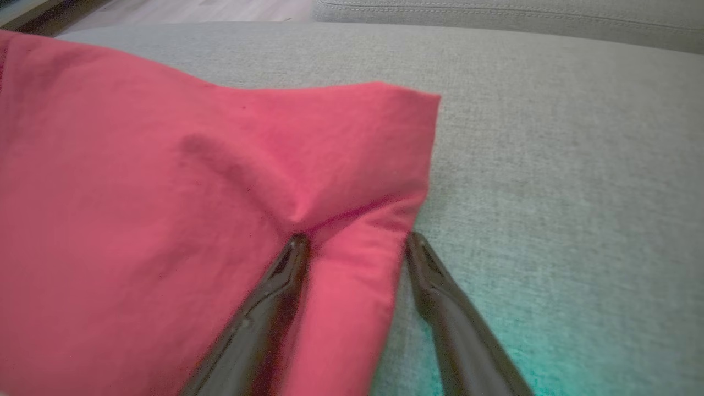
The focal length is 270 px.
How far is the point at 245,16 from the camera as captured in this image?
1140 mm

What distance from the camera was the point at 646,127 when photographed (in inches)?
4.28

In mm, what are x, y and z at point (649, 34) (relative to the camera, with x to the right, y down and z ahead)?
(334, -209, 281)

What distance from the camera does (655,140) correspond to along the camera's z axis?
106 millimetres

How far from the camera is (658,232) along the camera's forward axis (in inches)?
3.35

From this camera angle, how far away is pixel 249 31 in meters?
0.23

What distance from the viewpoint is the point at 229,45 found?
21.6 cm

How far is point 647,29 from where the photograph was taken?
28.0 cm

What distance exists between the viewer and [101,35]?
0.28 meters
